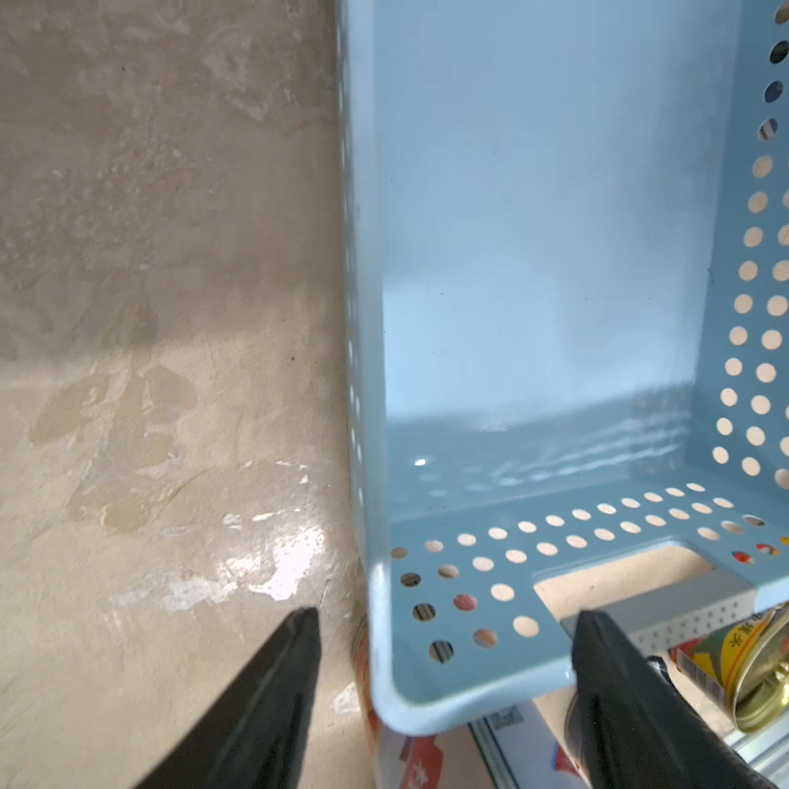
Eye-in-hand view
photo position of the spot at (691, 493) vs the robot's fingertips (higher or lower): higher
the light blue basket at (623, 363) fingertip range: 16.5 cm
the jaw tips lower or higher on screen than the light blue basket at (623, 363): lower
